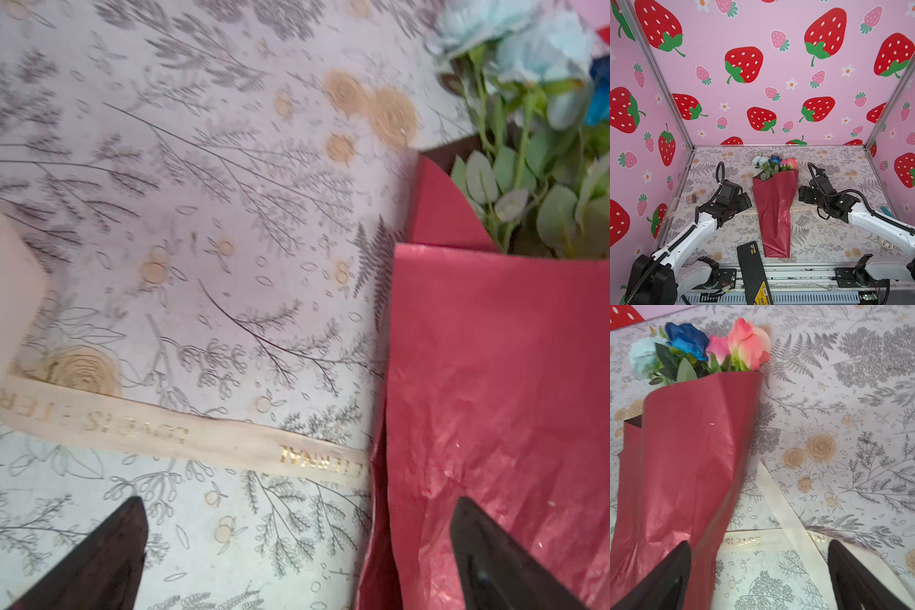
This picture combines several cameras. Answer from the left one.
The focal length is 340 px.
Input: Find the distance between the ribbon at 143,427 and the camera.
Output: Around 18.0 centimetres.
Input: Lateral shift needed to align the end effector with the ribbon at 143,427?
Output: 8.1 centimetres to the left.
